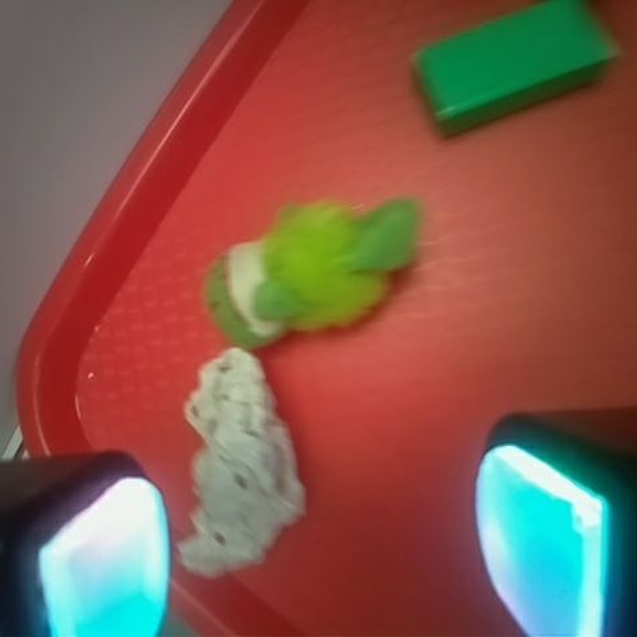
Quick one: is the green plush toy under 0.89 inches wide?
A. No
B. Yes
A
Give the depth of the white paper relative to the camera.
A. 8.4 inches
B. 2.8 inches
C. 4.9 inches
C
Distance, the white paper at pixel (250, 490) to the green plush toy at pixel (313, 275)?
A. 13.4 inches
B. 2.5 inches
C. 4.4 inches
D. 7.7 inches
B
